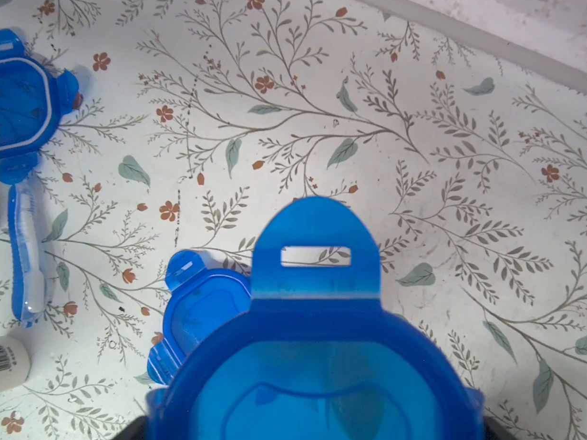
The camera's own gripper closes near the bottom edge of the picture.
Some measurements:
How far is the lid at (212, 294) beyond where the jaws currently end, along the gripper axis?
approx. 160mm
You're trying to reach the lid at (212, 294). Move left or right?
left
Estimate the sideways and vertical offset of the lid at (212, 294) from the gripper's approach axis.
87mm to the left, then 58mm down
